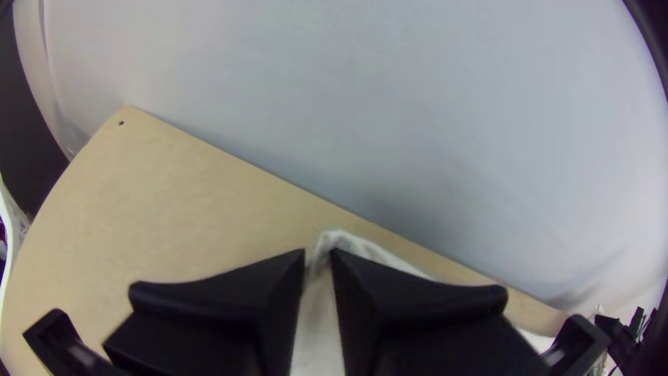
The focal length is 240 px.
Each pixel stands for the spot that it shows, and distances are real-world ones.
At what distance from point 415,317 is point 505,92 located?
0.158m

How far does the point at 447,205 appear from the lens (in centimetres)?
21.2

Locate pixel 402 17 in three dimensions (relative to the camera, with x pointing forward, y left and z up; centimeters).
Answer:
(10.3, -4.8, 9.9)

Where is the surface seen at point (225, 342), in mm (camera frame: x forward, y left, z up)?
(36, 17, -28)

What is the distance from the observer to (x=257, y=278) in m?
0.063

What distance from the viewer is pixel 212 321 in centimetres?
3.7

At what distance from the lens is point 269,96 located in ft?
0.567

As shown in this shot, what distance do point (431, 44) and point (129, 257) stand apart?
258 mm

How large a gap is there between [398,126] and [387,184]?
0.209 feet

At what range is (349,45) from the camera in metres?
0.127

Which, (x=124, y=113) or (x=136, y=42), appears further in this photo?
(x=124, y=113)

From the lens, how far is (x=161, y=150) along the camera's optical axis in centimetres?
19.6

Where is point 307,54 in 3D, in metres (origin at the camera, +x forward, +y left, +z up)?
(0.139, 0.006, 0.090)

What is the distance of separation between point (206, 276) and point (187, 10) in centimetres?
20.1

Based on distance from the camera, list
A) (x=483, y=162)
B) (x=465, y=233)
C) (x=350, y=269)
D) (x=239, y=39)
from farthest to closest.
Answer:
(x=465, y=233)
(x=483, y=162)
(x=239, y=39)
(x=350, y=269)

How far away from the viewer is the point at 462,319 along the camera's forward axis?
3.8cm

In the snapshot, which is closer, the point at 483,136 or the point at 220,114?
the point at 483,136

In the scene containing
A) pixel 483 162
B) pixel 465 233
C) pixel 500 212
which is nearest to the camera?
pixel 483 162

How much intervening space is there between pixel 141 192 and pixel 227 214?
0.085 m

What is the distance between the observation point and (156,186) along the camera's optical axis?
0.178 meters

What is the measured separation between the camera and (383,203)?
0.233 metres

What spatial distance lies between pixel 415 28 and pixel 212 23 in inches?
5.35
